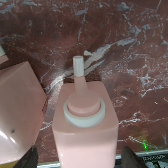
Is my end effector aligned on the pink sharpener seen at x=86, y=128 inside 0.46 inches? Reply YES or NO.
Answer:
NO
